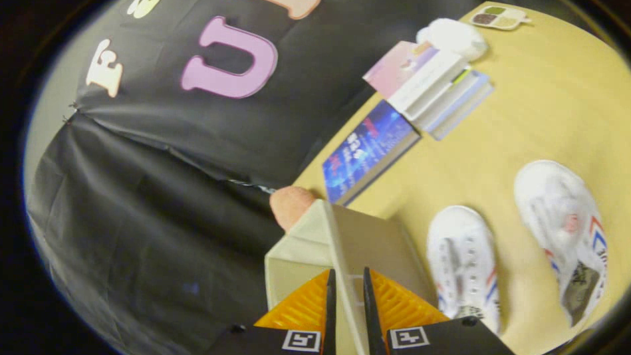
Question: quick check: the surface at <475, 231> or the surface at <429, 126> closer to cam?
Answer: surface at <475, 231>

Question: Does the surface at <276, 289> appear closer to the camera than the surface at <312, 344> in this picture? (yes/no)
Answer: no

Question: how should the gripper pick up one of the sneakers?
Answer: pinch it gently by the collar edge

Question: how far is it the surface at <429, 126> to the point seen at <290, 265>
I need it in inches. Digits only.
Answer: 15.1

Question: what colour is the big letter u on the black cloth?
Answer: it's a pinkish purple.

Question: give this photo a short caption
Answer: gripper over a cluttered yellow table

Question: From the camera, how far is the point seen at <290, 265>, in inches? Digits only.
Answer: 14.9

